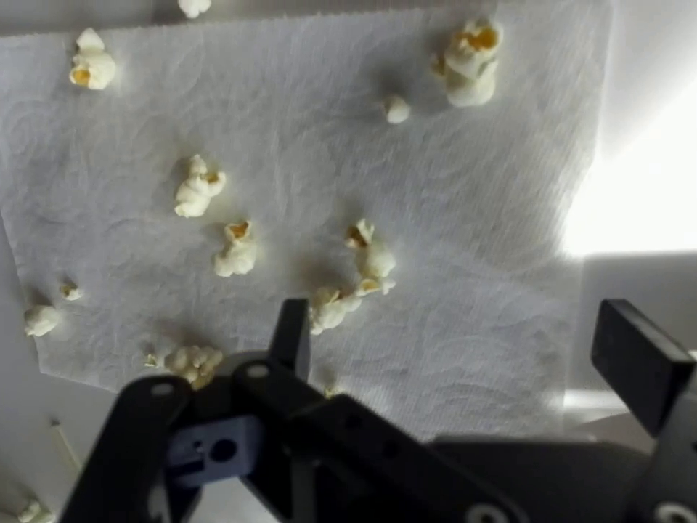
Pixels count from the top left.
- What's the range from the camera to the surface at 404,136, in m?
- about 0.180 m
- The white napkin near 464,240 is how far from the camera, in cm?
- about 18.3 cm
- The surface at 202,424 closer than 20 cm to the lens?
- yep
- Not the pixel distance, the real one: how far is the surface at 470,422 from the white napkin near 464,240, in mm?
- about 75 mm
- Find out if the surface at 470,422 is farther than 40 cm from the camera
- nope
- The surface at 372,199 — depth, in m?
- about 0.193 m
